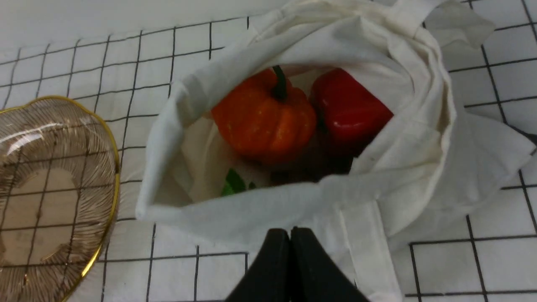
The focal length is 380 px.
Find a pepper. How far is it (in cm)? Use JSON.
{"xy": [355, 115], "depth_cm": 30.9}
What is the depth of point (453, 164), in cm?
28.2
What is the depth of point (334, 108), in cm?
31.6
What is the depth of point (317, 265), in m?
0.09
